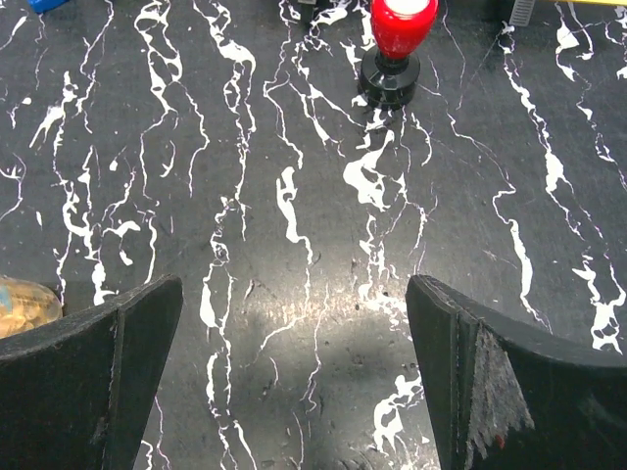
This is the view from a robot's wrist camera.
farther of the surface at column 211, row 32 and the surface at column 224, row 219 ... The surface at column 211, row 32
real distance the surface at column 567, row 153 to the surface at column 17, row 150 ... 38.2cm
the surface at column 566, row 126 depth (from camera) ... 26.2cm
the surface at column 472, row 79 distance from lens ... 27.4cm
